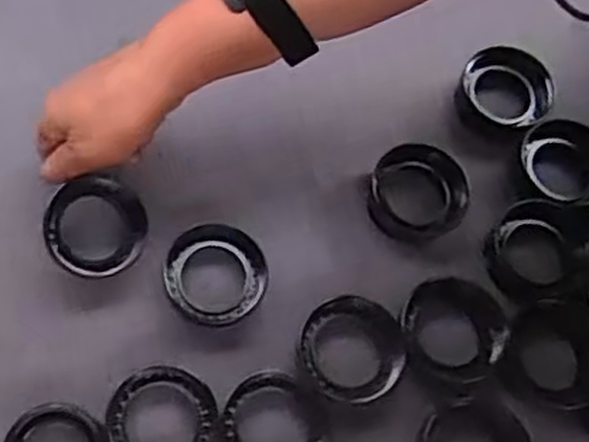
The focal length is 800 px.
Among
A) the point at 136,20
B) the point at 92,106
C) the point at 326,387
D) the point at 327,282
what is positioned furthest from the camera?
the point at 136,20

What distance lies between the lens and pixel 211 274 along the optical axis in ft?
1.803

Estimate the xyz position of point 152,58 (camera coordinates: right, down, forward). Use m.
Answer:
(-0.085, -0.097, 0.471)

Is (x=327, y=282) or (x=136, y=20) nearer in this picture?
(x=327, y=282)

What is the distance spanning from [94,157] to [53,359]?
0.474 ft

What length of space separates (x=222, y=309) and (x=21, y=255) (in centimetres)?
14.7

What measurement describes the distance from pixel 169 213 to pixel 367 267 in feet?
0.487

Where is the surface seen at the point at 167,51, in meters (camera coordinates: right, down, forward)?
(-0.076, -0.101, 0.469)

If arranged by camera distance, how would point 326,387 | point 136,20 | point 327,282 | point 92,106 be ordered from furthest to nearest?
point 136,20
point 327,282
point 326,387
point 92,106

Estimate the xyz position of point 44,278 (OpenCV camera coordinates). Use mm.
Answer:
(-175, 40, 549)

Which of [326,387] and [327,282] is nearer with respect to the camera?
[326,387]

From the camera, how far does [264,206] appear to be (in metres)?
0.591

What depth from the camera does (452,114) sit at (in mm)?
655

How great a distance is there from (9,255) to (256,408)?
20.1cm

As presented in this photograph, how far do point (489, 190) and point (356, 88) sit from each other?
0.127 metres

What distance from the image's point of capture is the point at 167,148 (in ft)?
1.994

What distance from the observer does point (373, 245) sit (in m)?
0.599

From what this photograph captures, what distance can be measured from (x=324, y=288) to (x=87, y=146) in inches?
7.97

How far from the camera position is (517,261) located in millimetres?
618

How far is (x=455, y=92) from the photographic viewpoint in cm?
64.7

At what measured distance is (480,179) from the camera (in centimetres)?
63.1

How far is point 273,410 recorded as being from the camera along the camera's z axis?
0.538 metres
